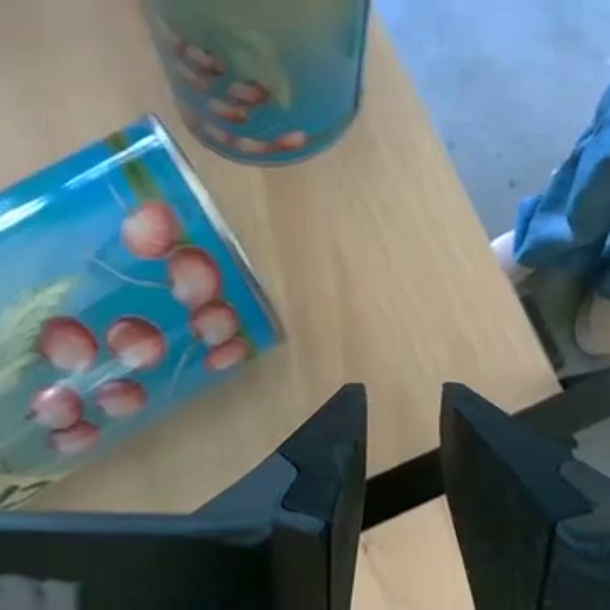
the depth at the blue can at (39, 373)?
11 cm
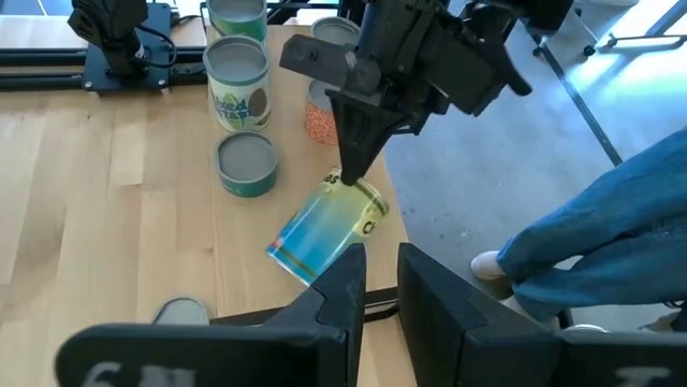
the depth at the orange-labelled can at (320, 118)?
38 cm
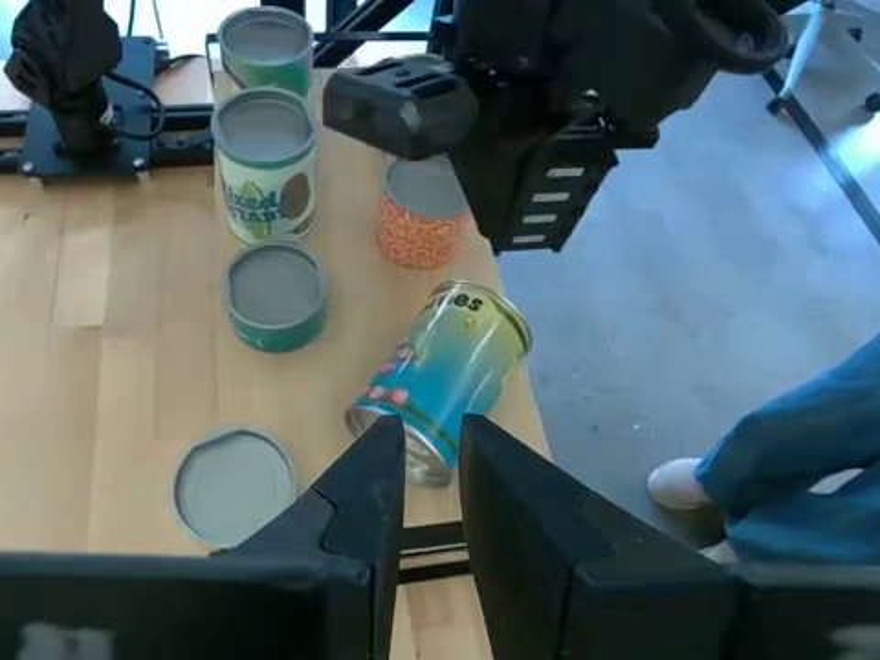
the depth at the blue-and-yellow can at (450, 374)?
32 cm
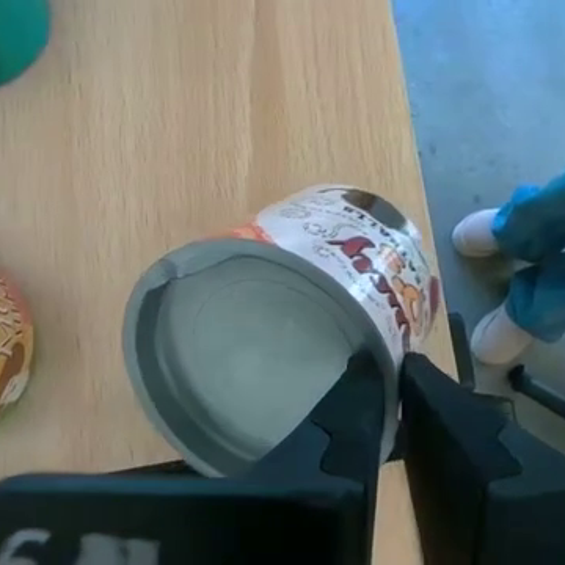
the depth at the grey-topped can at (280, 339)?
12 cm
